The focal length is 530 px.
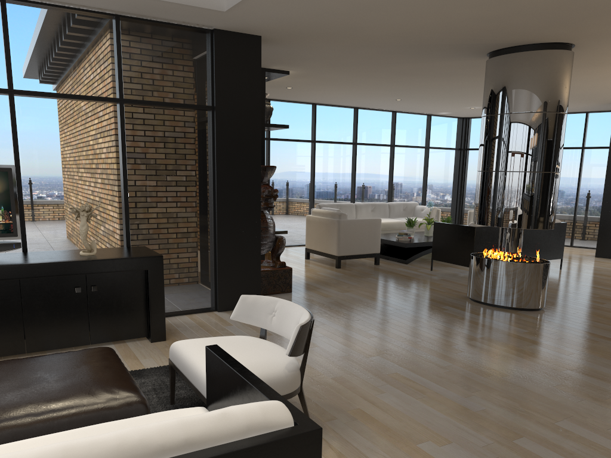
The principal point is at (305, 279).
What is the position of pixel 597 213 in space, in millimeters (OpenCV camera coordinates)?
(5954, -1351, 10738)

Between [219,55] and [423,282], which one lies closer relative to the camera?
[219,55]

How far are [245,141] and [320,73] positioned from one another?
235 centimetres

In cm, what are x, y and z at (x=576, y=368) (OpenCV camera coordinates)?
(208, 68, 405)

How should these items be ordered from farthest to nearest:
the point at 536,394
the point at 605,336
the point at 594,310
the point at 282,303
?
the point at 594,310
the point at 605,336
the point at 536,394
the point at 282,303

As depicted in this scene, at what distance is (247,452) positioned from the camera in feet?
4.40

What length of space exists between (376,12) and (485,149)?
215 centimetres

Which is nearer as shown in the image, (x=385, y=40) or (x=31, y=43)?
(x=31, y=43)

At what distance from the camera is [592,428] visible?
3.08 m

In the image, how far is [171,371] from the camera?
125 inches

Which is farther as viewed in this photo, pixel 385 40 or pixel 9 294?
pixel 385 40

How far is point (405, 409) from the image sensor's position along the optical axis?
3274 millimetres

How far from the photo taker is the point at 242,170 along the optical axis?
5.30 meters

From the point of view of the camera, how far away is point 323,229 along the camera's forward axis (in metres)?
8.31

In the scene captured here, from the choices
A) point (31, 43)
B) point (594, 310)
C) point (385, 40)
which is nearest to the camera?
point (31, 43)

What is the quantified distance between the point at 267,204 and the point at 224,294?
4.27ft

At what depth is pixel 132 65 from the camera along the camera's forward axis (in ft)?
15.4

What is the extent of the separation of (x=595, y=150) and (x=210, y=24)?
8875 millimetres

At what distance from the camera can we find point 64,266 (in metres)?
4.00

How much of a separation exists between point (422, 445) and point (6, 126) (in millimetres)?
4027

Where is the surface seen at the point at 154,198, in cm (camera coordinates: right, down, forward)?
(-143, -77, 501)

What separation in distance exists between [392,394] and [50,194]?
334 cm

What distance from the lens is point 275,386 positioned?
270 cm
